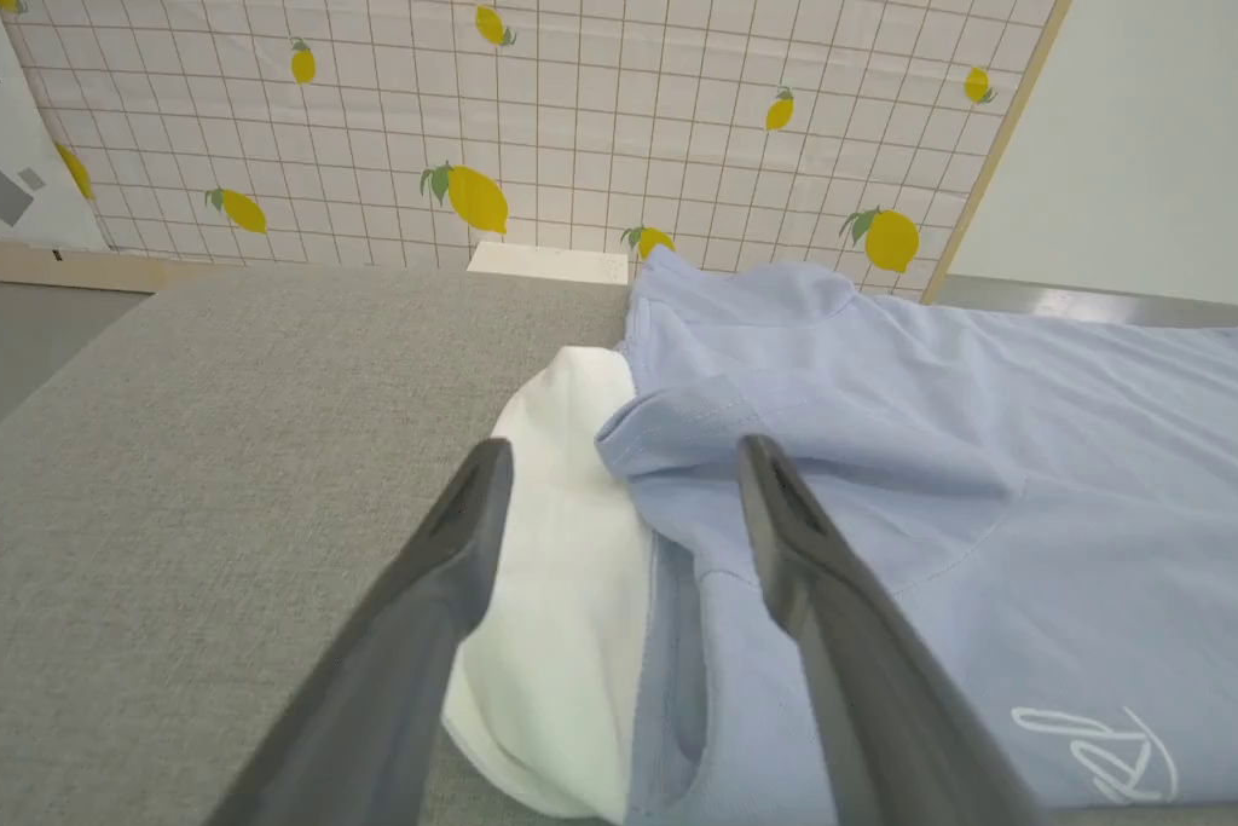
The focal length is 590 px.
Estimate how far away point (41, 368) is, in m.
0.82
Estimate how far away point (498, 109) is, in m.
0.75
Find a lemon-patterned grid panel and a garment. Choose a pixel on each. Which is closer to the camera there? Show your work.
Lemon-patterned grid panel: pixel (555, 121), depth ≈ 75.6 cm
Garment: pixel (978, 521), depth ≈ 22.2 cm
Comparison: 22.2 < 75.6
Closer: garment
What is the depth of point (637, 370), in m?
0.26
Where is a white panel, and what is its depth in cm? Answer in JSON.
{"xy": [567, 581], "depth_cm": 19.1}
